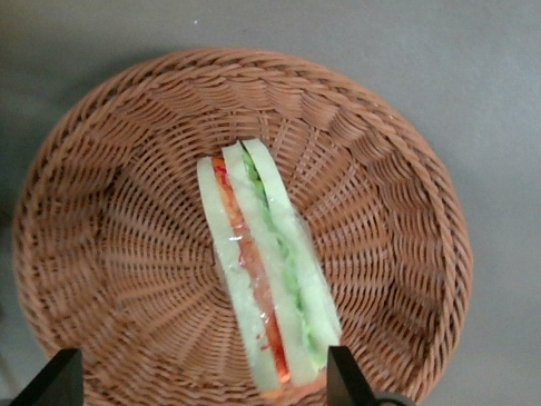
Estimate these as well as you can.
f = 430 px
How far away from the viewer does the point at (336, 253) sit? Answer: Roughly 0.308 meters.
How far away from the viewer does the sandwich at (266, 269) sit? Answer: Roughly 0.252 meters.
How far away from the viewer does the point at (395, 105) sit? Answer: Roughly 0.293 meters.
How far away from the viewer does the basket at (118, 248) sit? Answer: Roughly 0.316 meters.
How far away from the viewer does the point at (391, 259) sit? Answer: Roughly 0.310 meters.
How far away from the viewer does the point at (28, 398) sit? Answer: Roughly 0.111 meters.
